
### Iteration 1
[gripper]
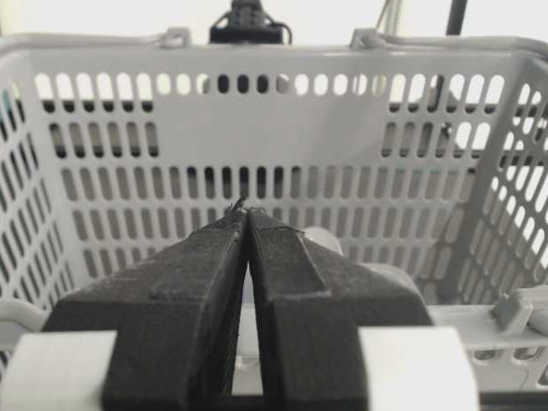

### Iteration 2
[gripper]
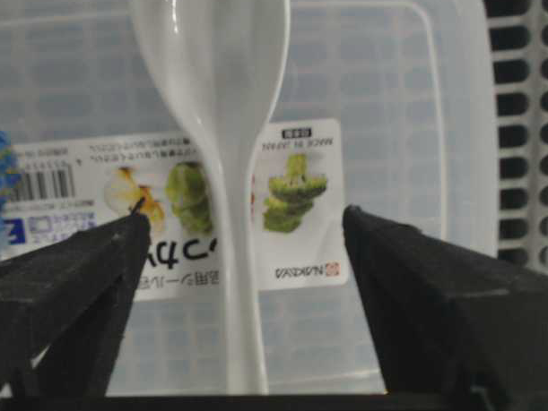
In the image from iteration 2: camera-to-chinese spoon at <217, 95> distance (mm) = 164
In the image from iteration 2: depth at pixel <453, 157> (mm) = 180
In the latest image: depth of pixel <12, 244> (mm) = 177
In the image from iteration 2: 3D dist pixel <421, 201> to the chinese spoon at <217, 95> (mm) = 73
